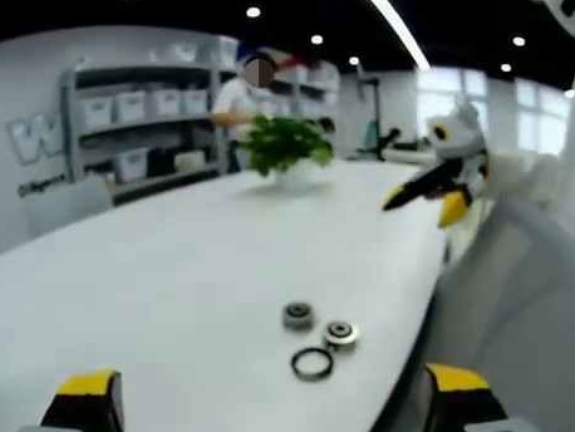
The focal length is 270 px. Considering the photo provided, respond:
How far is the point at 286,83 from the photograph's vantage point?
11.907ft

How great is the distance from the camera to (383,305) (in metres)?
0.347

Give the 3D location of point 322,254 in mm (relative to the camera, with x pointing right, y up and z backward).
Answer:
(67, -73, -509)

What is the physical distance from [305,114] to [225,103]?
234.3 cm

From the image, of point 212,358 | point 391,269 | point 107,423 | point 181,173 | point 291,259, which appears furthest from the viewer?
point 181,173

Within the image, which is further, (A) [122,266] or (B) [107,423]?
(A) [122,266]

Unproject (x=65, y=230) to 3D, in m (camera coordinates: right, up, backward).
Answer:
(-0.858, -0.026, -0.778)

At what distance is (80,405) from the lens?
52 mm

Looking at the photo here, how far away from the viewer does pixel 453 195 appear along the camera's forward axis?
0.954 ft

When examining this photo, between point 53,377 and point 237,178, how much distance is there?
1.270 m

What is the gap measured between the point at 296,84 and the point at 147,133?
2.124 meters

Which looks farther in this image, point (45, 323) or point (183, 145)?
point (183, 145)

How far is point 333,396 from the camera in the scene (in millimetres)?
212

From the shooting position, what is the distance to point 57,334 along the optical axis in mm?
262

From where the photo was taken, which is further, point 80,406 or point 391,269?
point 391,269

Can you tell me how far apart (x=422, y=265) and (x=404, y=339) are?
0.209 metres

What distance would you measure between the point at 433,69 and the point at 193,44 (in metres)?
4.292

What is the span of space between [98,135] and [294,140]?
6.635 ft

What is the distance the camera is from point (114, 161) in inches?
83.60

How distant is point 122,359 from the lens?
24.3 cm

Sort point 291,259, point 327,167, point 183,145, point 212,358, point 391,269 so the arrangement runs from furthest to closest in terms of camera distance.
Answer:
point 183,145, point 327,167, point 291,259, point 391,269, point 212,358

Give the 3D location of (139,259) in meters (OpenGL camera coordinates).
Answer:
(-0.320, -0.088, -0.512)

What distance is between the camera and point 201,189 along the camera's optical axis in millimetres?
1221
